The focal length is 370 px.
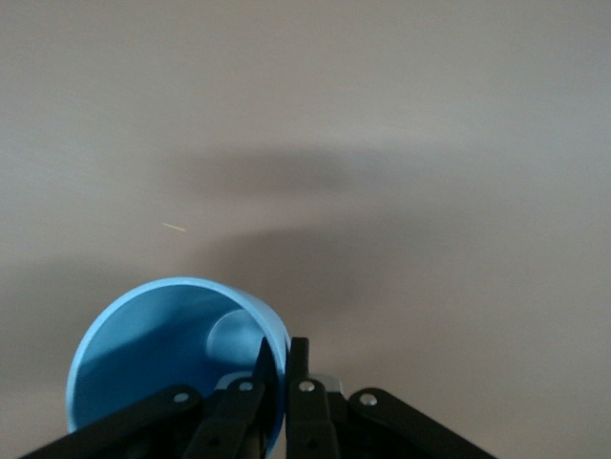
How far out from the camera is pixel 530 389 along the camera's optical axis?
1.200 feet

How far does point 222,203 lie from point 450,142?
0.604 ft

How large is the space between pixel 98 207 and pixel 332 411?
189 millimetres

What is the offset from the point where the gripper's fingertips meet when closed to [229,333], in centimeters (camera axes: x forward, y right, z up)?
(5.6, -3.7, 0.3)

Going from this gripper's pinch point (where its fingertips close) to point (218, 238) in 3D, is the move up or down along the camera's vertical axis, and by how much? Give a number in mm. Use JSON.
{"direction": "up", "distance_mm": 59}

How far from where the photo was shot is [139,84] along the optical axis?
0.221m

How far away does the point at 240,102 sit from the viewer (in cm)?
24.1

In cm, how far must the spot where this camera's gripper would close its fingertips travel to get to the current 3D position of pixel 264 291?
10.5

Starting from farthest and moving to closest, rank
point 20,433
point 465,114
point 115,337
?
point 465,114
point 20,433
point 115,337

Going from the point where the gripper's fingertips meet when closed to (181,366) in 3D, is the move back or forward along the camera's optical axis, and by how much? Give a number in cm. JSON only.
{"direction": "forward", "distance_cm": 2.3}

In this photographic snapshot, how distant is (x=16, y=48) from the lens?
0.659ft

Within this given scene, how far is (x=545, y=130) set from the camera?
322 mm

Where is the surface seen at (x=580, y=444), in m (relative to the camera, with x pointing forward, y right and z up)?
(0.402, 0.298, -0.230)

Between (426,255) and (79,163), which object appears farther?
(426,255)

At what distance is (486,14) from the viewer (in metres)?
0.286

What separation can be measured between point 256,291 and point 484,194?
0.676 ft

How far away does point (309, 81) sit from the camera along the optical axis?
252 millimetres

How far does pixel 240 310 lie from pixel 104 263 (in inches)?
3.57

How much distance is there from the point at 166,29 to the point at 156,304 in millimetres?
167

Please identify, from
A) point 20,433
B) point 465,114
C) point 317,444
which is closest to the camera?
point 317,444

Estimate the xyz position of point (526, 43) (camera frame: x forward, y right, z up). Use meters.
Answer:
(0.302, 0.179, 0.156)

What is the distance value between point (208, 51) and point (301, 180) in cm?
10.1

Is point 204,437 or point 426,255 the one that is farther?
point 426,255

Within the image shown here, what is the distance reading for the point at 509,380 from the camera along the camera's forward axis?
355 millimetres

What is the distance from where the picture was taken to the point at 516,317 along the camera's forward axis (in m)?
0.346

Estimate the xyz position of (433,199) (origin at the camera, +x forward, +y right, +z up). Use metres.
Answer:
(0.297, 0.101, 0.028)

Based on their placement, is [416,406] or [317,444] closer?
[317,444]
